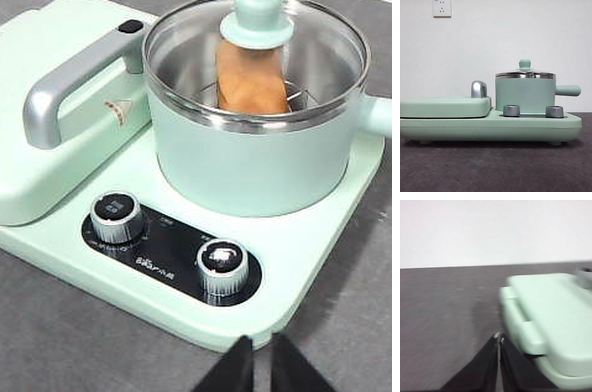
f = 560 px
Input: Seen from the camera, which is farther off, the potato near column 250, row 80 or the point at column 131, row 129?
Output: the point at column 131, row 129
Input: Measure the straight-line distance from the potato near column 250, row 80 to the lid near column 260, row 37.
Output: 0.030m
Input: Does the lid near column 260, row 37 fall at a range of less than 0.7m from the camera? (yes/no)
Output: yes
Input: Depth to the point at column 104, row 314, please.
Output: 0.416m
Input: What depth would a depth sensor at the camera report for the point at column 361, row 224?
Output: 0.464m
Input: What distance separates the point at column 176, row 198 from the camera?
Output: 0.419m
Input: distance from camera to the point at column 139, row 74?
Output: 0.472m
